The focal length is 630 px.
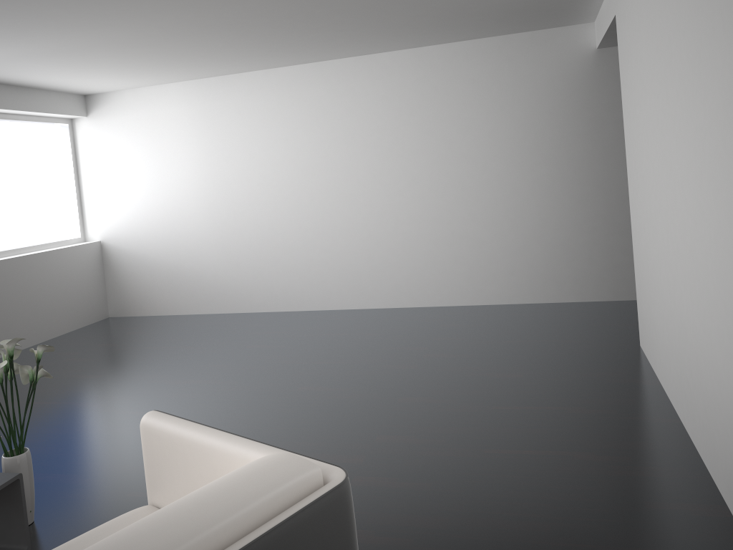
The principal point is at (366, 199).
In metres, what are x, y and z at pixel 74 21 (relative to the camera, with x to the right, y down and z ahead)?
(-1.89, -1.15, 4.08)

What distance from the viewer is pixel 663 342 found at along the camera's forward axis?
11.2ft

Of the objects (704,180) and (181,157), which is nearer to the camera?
(704,180)

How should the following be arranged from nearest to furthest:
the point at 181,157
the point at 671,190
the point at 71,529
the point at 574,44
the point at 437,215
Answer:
1. the point at 71,529
2. the point at 671,190
3. the point at 574,44
4. the point at 437,215
5. the point at 181,157

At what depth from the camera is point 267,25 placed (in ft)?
15.2

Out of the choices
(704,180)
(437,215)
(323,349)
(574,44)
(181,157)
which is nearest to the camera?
(704,180)

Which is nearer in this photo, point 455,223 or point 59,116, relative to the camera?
point 455,223

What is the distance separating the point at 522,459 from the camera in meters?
2.86

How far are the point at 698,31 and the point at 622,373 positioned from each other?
2.34 metres

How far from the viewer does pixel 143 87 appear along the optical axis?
6.82m

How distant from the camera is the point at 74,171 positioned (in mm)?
7053

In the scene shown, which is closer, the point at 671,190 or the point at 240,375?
the point at 671,190

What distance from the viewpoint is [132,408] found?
4011 millimetres

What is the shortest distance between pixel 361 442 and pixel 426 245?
3090 mm

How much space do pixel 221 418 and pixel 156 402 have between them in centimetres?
64

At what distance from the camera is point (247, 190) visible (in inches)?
259

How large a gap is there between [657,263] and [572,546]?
5.65 feet

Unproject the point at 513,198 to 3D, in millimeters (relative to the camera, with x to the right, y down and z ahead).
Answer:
(1370, -12, 5869)

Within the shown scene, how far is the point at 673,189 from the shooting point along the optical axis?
2855 millimetres

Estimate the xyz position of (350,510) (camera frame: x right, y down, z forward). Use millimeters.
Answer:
(-37, 714, 1448)

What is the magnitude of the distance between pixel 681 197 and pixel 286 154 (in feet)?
14.2

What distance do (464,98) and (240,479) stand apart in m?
4.94

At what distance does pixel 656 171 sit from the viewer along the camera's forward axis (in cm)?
322
